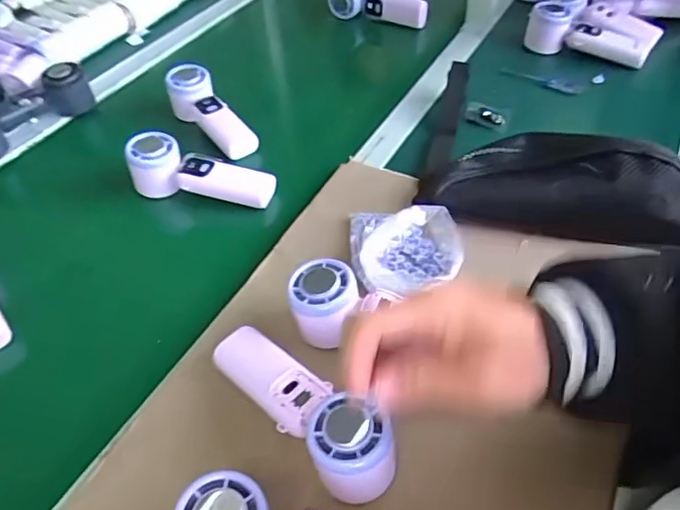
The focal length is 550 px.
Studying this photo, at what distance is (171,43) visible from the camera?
0.896m

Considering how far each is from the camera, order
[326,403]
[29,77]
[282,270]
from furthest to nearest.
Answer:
[29,77] > [282,270] > [326,403]

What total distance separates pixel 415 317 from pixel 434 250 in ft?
0.793

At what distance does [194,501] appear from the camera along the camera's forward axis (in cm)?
33.0

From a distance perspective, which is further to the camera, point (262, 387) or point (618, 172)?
point (618, 172)

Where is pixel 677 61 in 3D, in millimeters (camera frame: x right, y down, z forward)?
(489, -281, 797)

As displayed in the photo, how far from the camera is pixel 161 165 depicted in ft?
1.977

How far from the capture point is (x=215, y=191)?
607mm

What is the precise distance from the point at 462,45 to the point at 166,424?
750mm

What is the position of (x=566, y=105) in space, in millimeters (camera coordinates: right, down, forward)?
(302, -199, 734)

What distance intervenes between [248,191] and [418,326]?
14.22 inches

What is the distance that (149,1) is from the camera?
0.955m

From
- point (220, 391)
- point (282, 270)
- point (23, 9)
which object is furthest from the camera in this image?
point (23, 9)

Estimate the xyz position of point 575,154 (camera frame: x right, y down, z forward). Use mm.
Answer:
(234, -100, 546)

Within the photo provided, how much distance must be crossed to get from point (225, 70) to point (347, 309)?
92.8 cm

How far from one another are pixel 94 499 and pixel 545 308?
335mm

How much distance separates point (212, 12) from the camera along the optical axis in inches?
38.12

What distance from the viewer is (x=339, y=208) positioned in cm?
60.6

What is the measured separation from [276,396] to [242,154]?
368mm

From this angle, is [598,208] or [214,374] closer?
[214,374]

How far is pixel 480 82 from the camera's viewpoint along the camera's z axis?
2.400 ft

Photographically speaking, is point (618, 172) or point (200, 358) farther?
point (618, 172)

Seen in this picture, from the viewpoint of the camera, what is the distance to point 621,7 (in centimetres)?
82.1
